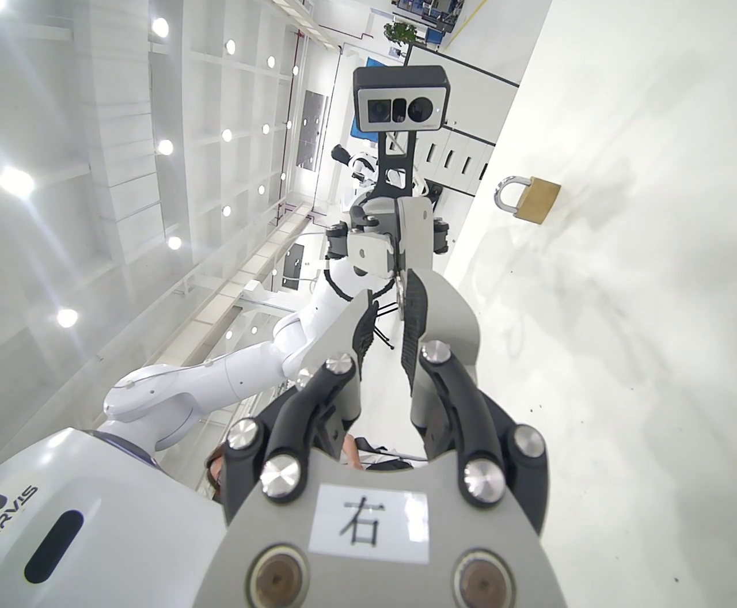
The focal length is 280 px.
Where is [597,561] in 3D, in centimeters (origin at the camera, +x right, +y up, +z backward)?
(15.3, -17.4, -15.4)

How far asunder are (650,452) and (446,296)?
17.0 cm

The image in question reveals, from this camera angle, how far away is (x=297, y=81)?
490.4 cm

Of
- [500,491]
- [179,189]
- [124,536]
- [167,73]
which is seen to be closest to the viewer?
[500,491]

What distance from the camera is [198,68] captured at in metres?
3.228

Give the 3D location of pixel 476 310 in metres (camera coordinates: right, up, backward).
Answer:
(0.173, -0.030, -0.413)

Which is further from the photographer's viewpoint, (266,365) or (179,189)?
(179,189)

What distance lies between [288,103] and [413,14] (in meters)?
2.509

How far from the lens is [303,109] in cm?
508.4

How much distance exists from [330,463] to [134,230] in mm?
4098

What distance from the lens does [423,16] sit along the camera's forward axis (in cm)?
390.7

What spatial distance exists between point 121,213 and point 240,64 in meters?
2.687

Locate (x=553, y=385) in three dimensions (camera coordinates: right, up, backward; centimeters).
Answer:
(16.8, -8.3, -23.5)

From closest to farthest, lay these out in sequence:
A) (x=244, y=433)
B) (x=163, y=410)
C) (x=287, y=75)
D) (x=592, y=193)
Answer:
(x=244, y=433)
(x=592, y=193)
(x=163, y=410)
(x=287, y=75)

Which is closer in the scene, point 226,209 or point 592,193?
point 592,193

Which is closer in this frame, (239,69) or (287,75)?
(239,69)

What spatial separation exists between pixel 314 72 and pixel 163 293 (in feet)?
14.690

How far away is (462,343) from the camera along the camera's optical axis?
0.094 m

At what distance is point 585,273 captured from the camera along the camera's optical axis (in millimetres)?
225

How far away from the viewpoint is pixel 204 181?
392.3 cm

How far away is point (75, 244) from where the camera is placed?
8.701 feet

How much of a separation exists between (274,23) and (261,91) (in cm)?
104.4

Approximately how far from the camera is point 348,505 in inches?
2.12
